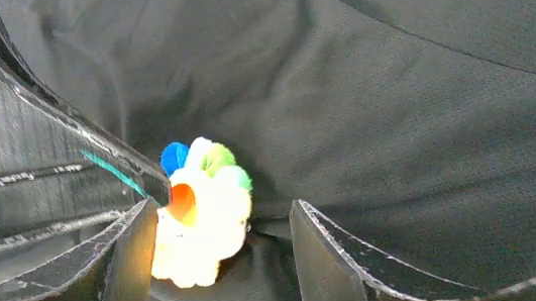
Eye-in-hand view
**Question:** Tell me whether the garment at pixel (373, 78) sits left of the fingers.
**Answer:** No.

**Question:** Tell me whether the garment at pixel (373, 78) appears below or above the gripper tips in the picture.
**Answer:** Above.

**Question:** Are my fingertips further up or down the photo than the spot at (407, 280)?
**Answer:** Up.

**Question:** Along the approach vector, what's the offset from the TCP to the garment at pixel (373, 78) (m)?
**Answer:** Roughly 0.046 m.

